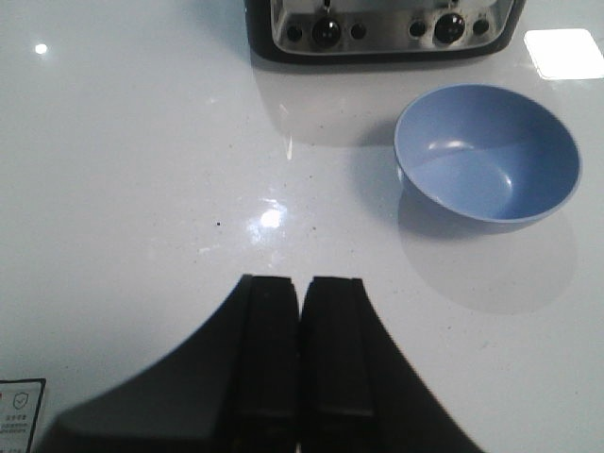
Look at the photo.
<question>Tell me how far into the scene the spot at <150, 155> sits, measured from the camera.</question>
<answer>Roughly 41.6 centimeters.</answer>
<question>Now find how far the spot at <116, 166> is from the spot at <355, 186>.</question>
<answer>Roughly 21.0 centimeters.</answer>
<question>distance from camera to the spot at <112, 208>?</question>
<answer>Roughly 38.6 centimeters.</answer>
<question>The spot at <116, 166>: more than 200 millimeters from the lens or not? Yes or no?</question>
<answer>Yes.</answer>
